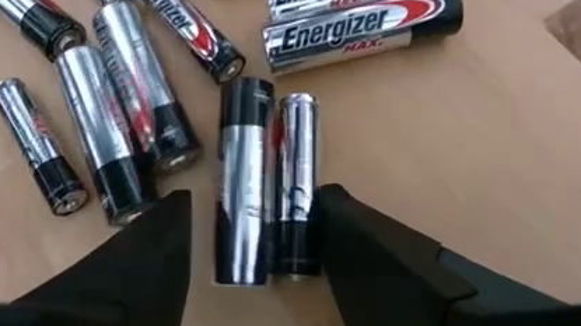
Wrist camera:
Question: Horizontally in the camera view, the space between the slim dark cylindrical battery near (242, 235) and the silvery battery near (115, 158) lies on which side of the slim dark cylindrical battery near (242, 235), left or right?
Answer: left

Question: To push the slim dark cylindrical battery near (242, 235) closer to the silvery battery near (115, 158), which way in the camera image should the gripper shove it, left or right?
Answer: left

